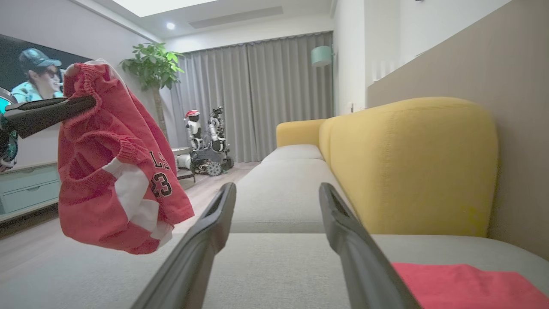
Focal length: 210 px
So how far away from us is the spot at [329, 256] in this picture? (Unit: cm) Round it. 40
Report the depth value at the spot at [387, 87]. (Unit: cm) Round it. 131
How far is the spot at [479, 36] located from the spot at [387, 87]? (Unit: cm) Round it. 76
